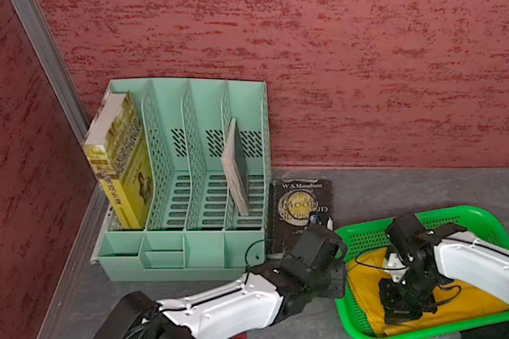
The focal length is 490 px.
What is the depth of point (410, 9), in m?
0.937
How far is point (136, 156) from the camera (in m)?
1.037
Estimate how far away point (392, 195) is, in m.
1.192
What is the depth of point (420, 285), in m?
0.824
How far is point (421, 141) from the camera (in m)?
1.210
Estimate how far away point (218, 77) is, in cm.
106.2
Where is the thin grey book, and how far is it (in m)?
(233, 158), 0.999 m
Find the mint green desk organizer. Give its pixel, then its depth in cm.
(195, 232), 100.4 cm
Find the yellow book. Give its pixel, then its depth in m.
(116, 153), 0.949 m
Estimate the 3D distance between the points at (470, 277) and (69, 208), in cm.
90.4
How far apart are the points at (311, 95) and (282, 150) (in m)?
0.190
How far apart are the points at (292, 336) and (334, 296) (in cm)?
16.7
